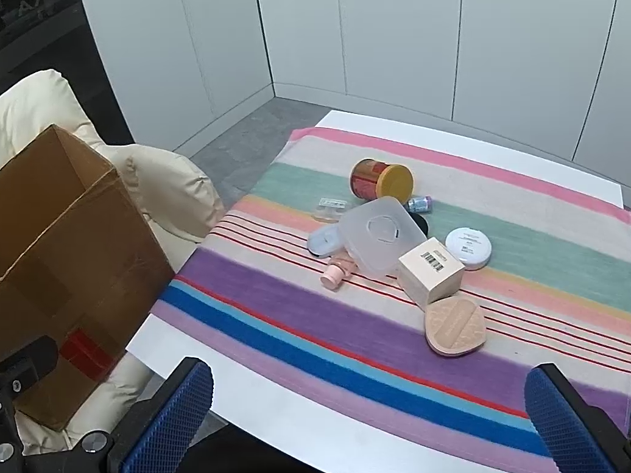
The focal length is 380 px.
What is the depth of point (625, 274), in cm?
40.6
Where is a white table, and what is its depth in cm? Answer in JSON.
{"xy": [365, 457], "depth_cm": 30.2}
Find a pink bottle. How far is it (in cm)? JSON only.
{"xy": [335, 274], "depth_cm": 40.8}
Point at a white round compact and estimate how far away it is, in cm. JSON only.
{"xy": [468, 248], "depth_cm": 42.7}
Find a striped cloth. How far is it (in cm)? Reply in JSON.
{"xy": [517, 250], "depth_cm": 44.2}
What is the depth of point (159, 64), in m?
1.077
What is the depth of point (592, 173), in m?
1.125
